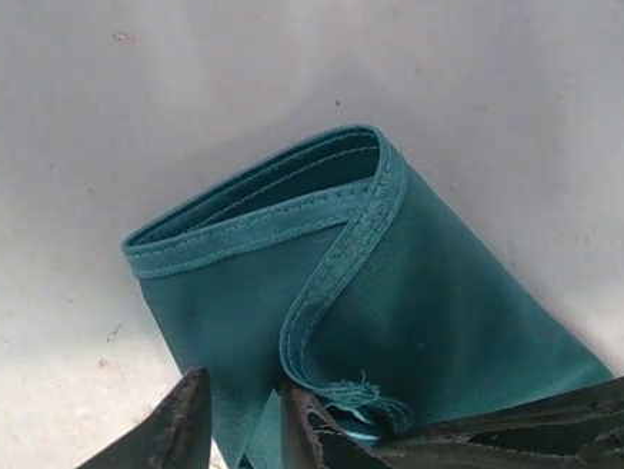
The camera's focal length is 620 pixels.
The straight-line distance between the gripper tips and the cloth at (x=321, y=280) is 0.03 m.
